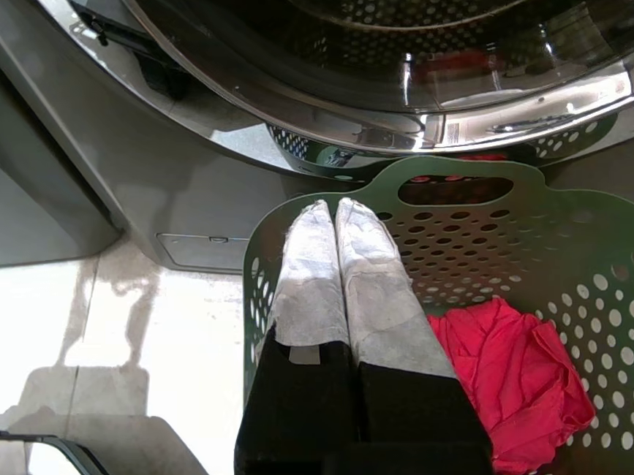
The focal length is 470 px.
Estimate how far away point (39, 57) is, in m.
0.36
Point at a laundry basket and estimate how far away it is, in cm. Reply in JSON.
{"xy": [556, 261], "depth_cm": 50.4}
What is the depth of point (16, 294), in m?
0.73
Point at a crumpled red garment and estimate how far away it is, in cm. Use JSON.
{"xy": [512, 379], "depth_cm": 54.6}
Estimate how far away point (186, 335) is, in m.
0.70
